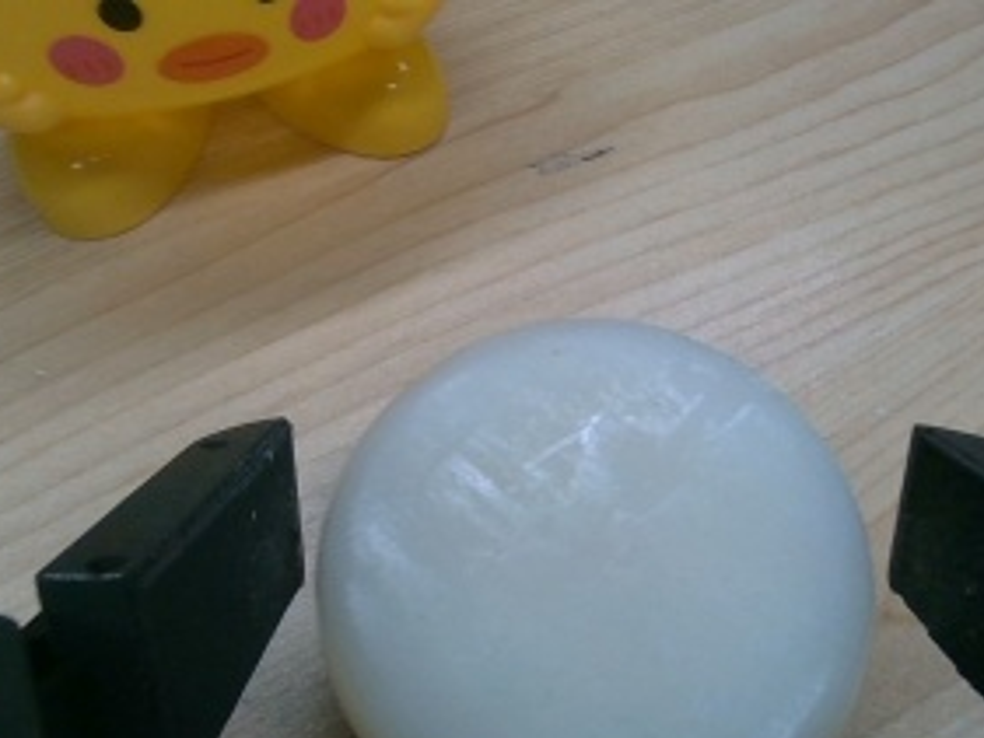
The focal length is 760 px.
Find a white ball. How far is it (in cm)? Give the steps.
Position in the image: (597, 568)
Opposite edges: (320, 580), (870, 580)
Size in pixels = 870 − 320 = 550 px
True size ≈ 6.3 cm
Depth = focal length × true size ÷ size in pixels = 760 × 6.3 ÷ 550 = 8.7 cm
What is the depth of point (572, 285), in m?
0.15
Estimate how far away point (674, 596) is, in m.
0.08
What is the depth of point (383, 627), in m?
0.08
